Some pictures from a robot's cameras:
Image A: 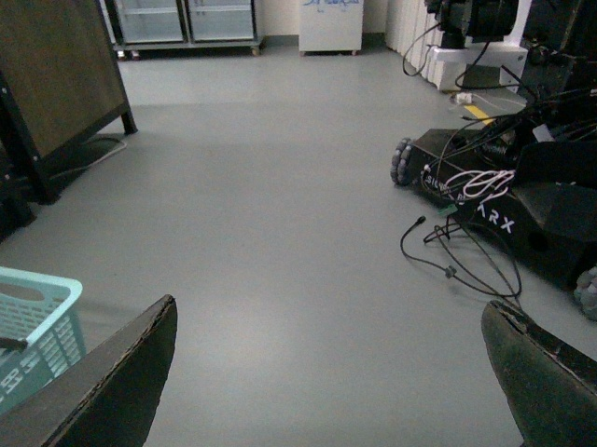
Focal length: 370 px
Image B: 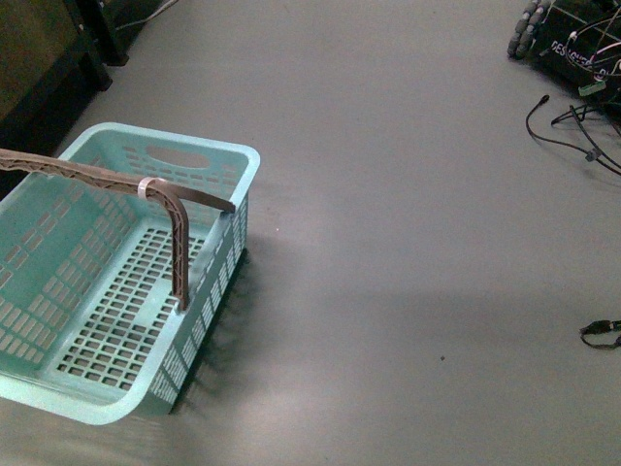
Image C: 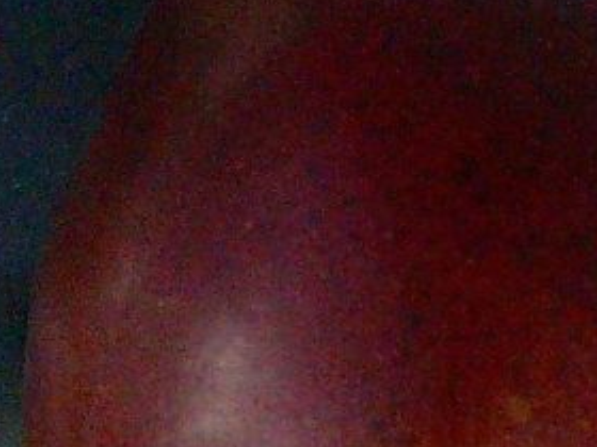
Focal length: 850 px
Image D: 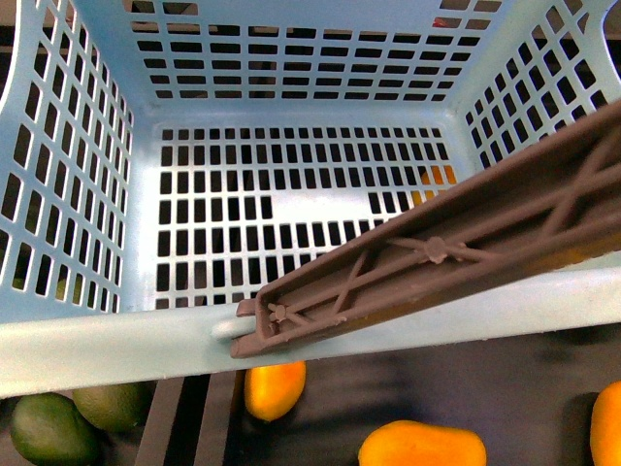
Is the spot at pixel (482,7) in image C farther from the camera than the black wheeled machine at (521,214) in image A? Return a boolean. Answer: false
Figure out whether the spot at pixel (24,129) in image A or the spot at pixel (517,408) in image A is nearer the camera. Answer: the spot at pixel (517,408) in image A
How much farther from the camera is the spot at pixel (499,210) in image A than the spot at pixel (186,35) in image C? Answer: 0.803 m
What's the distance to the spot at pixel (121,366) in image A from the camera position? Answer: 0.073 m
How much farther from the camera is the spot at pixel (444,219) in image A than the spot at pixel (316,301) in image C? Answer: 0.992 m
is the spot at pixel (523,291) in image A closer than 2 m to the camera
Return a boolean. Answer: true
